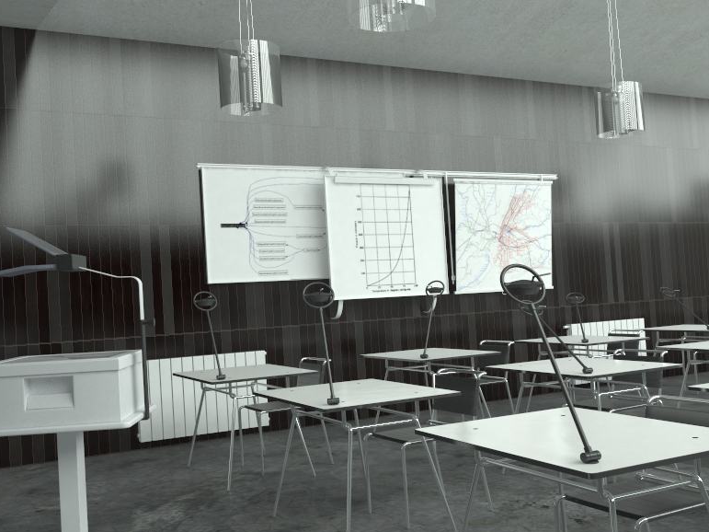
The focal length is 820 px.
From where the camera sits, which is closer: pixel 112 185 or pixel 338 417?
pixel 112 185

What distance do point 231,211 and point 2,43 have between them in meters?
2.10

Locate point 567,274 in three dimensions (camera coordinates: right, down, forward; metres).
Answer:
(2.24, 0.09, 8.47)

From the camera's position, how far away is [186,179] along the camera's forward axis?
6728 millimetres

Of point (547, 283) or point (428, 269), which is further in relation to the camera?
point (547, 283)

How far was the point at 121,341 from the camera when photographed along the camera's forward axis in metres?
6.42

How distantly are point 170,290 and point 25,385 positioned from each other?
332cm

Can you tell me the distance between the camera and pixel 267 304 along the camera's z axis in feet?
22.9

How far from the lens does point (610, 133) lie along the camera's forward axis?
6.25 m

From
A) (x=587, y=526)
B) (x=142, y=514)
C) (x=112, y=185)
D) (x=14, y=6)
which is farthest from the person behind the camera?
(x=112, y=185)

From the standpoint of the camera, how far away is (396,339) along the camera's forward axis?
24.6ft

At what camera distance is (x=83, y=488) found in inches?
140

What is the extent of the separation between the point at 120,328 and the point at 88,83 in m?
1.92

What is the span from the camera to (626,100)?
6.00 metres

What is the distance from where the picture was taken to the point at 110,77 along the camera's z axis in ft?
21.5

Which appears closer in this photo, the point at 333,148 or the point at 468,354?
the point at 468,354

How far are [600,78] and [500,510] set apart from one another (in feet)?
19.5

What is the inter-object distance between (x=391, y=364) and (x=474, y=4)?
326cm

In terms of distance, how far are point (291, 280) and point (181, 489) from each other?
2.41 metres

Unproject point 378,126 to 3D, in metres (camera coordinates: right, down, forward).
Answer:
(0.22, -1.30, 7.59)

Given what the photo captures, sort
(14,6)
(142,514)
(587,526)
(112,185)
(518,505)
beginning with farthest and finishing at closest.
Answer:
(112,185)
(14,6)
(142,514)
(518,505)
(587,526)

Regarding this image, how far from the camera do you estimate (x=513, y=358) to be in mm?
8090

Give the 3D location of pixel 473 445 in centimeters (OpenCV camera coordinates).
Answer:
(36, 55, 249)
